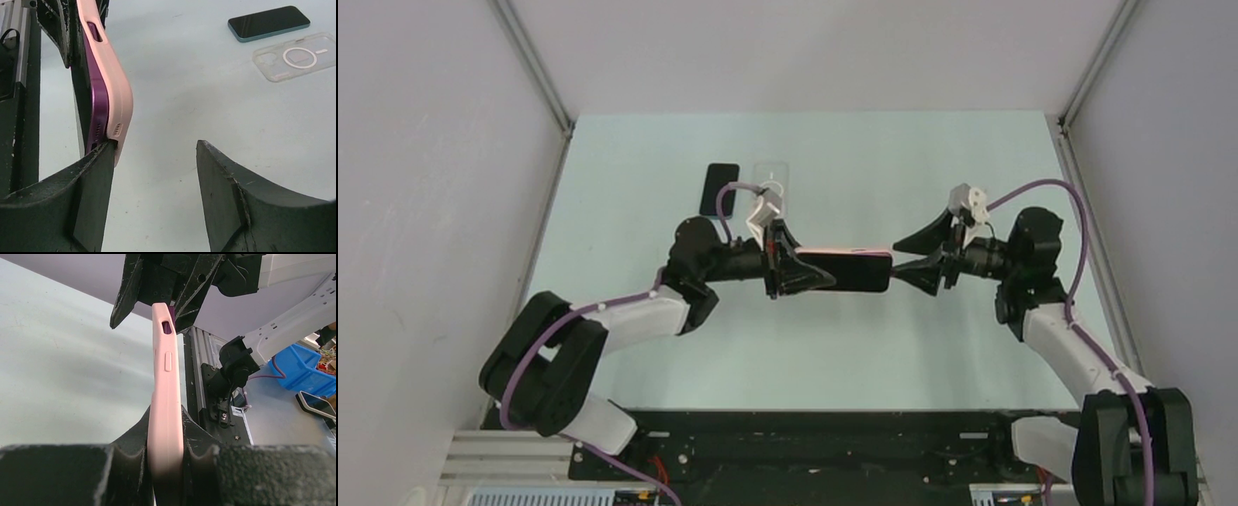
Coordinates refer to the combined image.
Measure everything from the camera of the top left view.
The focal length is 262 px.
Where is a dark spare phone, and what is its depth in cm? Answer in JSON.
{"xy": [269, 22], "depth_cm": 51.3}
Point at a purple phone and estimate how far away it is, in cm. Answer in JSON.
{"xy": [95, 110], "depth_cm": 12.1}
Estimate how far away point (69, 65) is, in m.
0.20
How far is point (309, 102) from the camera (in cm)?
39.4
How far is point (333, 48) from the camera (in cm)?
45.6
